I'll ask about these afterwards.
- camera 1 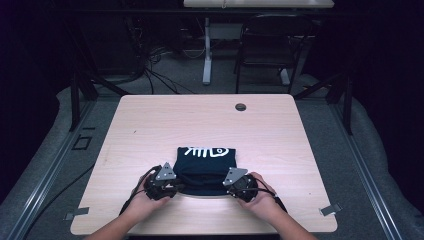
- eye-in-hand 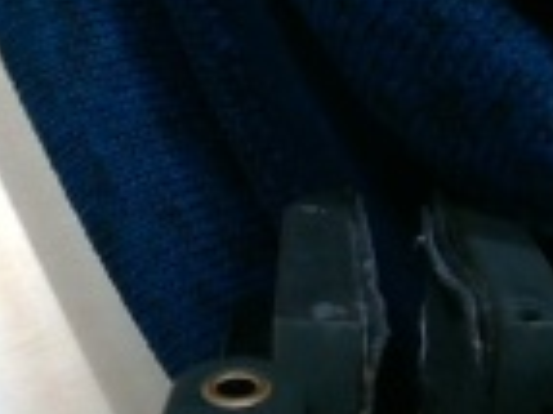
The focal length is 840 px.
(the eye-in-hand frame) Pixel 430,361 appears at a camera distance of 0.092 metres.
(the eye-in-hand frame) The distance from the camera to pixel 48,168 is 0.110 metres.
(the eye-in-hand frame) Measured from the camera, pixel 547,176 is 0.088 metres away.
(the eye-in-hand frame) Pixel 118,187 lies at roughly 0.104 metres from the camera.
